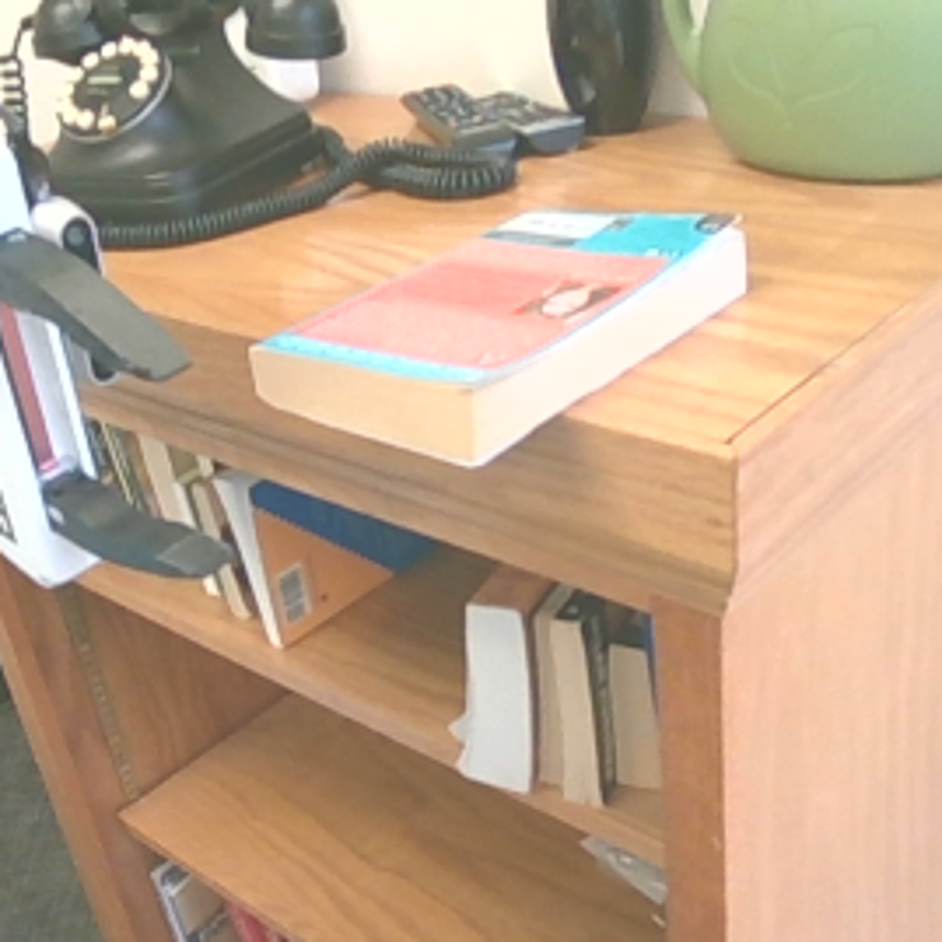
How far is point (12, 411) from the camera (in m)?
0.551
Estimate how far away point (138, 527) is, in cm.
54.3
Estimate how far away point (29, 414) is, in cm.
56.6
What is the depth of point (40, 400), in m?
0.567
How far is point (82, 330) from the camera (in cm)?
47.9
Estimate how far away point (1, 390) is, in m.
0.543
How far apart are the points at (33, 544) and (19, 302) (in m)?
0.129
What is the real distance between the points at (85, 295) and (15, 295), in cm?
3.0
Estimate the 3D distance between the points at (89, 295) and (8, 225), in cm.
5.3
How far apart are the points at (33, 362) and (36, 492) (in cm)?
5.4
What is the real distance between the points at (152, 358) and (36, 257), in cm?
7.6
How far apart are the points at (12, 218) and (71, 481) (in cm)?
11.0
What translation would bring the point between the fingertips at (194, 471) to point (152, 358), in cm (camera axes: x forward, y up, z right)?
-3.1, 3.5, -1.0
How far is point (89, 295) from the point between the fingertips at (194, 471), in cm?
7.2
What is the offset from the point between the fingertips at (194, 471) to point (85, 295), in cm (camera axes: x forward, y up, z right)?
-0.8, 6.2, -3.8
